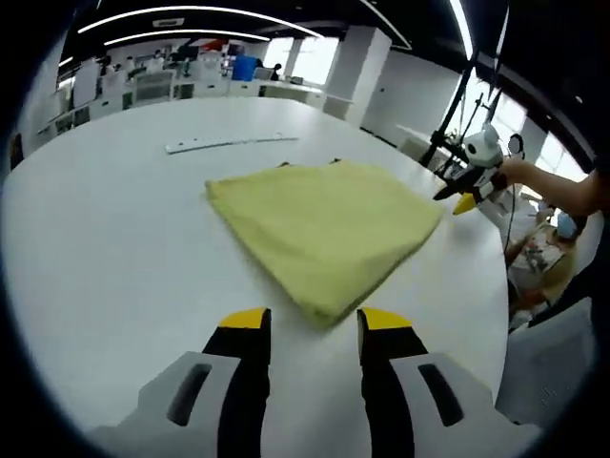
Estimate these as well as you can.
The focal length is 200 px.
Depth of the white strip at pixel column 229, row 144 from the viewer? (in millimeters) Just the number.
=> 331
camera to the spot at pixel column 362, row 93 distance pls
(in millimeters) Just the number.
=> 3768
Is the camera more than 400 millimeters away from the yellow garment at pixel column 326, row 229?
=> No.
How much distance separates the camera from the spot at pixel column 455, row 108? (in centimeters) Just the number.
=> 61.4
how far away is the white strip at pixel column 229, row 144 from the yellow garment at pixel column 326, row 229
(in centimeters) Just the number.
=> 25.6
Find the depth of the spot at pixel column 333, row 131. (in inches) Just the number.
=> 23.6
